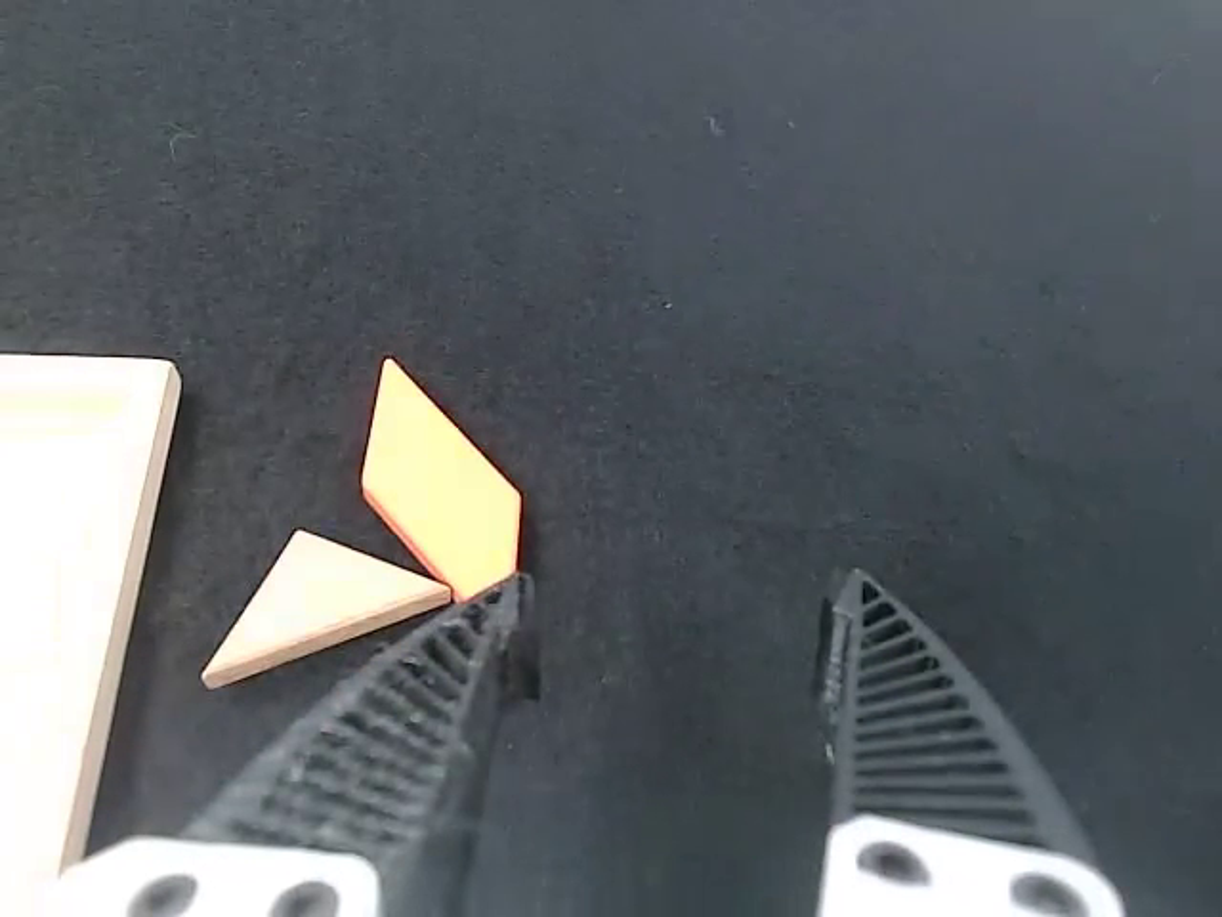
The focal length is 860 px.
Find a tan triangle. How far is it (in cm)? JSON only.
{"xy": [316, 604], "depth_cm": 16.8}
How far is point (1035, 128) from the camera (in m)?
0.270
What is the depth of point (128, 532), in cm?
17.4
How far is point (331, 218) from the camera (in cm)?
22.4
